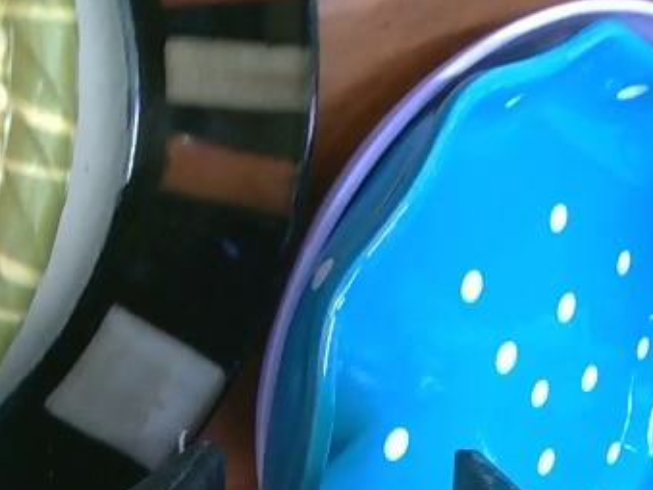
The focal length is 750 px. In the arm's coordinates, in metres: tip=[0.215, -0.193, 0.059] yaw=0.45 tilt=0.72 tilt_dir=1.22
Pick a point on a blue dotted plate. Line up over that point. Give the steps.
Blue dotted plate: pixel (492, 309)
Spot straight below the gripper: (316, 442)
Error right in the image ≈ 0.064 m
Error up in the image ≈ 0.011 m
Image right, in the arm's axes = (cos(yaw), sin(yaw)) = (cos(0.45), sin(0.45)) = (0.900, 0.435)
Image up, in the arm's axes = (-sin(yaw), cos(yaw)) = (-0.435, 0.900)
Move = error right · image right + error up · image up = 0.064 · (0.900, 0.435) + 0.011 · (-0.435, 0.900) = (0.053, 0.038) m
Goal = tip + move = (0.215, -0.193) + (0.053, 0.038) = (0.268, -0.155) m
Distance to move = √(0.053² + 0.038²) = 0.065 m
Lined up to begin with (within 0.02 m)? 0.065 ≥ 0.02, so no
